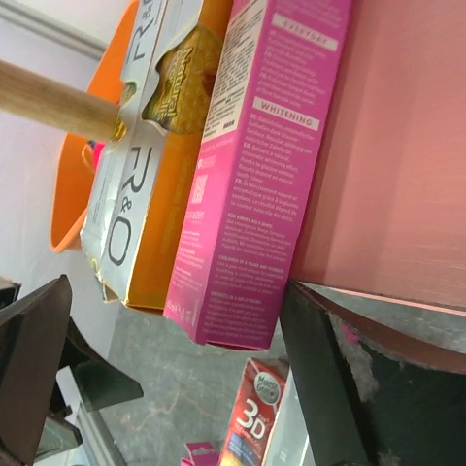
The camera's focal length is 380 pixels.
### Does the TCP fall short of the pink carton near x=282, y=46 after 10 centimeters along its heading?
no

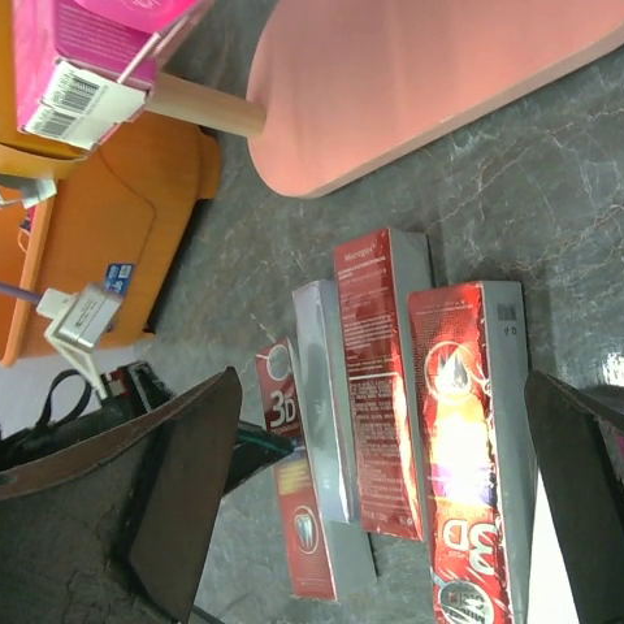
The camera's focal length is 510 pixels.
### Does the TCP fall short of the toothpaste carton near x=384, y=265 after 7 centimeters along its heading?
yes

